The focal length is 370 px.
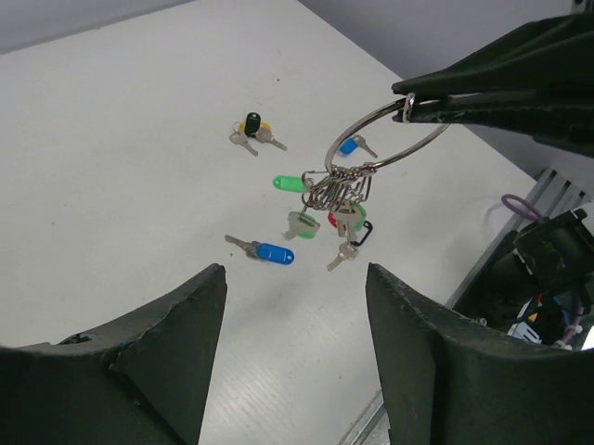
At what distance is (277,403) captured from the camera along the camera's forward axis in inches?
14.80

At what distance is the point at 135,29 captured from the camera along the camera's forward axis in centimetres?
63.0

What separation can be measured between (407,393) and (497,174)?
64.1cm

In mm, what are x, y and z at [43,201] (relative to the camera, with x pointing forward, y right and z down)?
(435, -307, -30)

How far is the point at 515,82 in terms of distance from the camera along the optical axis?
14.4 centimetres

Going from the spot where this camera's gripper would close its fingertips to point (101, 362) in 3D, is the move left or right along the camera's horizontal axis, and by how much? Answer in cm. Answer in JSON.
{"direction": "left", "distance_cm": 3.0}

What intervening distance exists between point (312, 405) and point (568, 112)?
0.348 meters

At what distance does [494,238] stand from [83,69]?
2.245 ft

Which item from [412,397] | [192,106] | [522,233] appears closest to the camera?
[412,397]

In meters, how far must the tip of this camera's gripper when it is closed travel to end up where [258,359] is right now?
0.279

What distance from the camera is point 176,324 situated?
88 millimetres

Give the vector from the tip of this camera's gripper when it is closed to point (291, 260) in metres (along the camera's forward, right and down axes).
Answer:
(0.311, -0.007, 0.026)

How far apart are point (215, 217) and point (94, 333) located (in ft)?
1.318

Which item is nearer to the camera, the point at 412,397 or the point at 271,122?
the point at 412,397

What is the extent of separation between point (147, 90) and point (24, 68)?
17.5cm

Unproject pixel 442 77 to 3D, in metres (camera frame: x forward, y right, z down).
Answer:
(0.161, 0.064, -0.066)

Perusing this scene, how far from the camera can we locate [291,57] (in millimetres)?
679

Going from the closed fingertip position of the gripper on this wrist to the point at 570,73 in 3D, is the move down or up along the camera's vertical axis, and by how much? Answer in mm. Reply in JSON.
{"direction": "up", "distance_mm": 75}

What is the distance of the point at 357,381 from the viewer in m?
0.404

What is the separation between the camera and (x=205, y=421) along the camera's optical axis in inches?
13.96

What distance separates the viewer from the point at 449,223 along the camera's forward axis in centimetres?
55.0

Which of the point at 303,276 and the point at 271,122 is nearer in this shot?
the point at 303,276

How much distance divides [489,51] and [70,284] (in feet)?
1.417

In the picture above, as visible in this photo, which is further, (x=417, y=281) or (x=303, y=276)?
(x=417, y=281)

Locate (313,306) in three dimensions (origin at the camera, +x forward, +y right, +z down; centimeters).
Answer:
(43.9, 1.9, 9.7)

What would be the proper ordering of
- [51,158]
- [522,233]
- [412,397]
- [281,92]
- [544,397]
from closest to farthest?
[544,397] → [412,397] → [522,233] → [51,158] → [281,92]

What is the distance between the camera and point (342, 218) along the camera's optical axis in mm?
244
